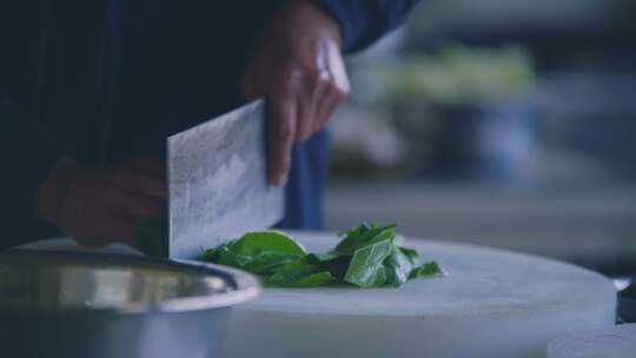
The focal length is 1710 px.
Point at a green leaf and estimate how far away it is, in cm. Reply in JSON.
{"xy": [262, 252], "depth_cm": 133.1}
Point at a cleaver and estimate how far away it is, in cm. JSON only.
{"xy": [220, 181], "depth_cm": 137.5}
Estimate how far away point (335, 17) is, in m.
1.70
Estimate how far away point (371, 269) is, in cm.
130.6
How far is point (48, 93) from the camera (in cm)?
160.0
